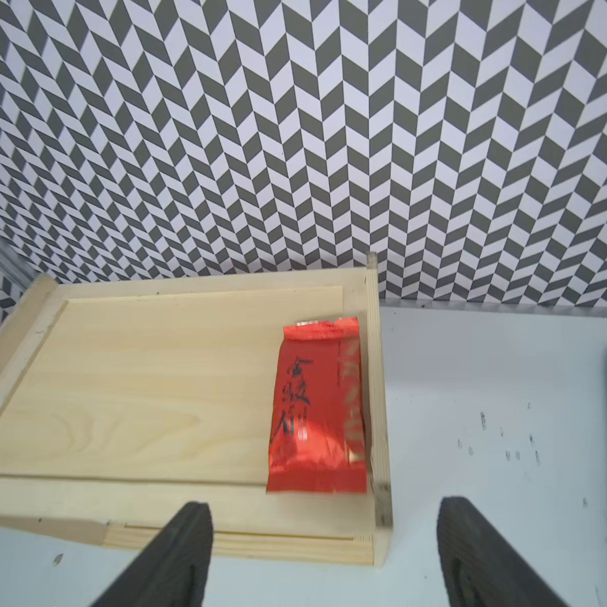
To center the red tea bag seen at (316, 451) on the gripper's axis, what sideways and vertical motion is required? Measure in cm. 1.0 cm right, then 5.6 cm down
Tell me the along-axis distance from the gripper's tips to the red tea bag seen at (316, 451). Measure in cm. 7.1 cm
